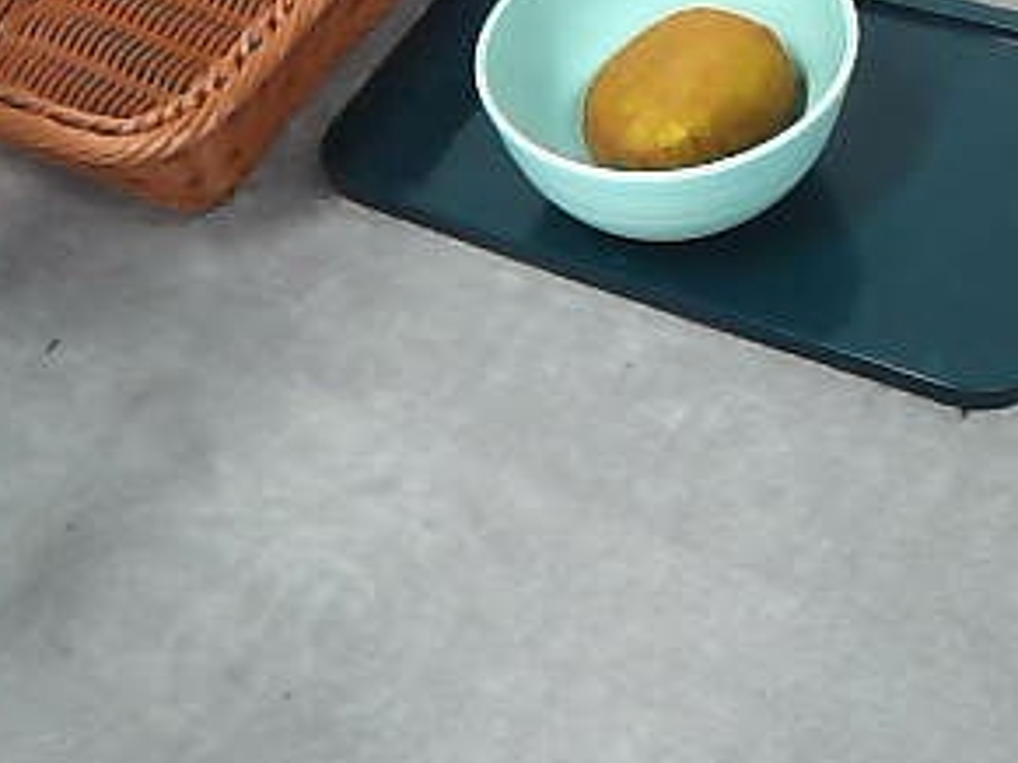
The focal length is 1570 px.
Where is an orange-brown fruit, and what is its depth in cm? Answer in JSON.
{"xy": [690, 92], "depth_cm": 49.8}
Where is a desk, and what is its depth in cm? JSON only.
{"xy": [620, 600], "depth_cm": 44.7}
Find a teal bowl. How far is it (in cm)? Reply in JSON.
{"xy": [655, 204], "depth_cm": 48.0}
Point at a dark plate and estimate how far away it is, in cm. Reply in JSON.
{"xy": [977, 215], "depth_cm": 50.6}
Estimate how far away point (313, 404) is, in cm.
50.4
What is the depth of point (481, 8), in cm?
60.4
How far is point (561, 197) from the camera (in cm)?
49.7
